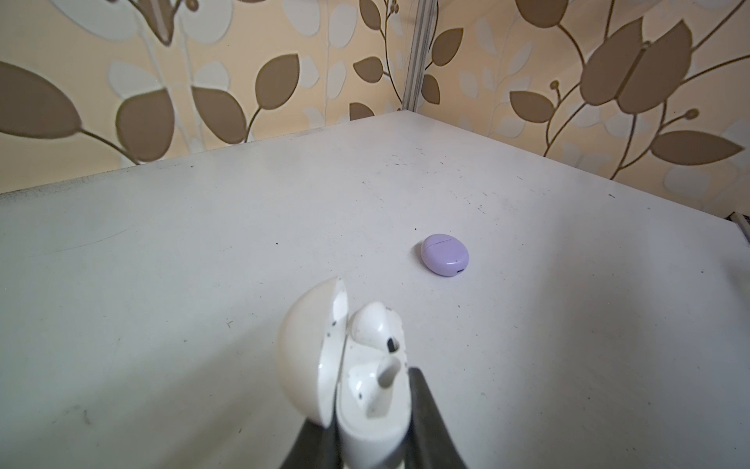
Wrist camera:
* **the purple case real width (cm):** 5
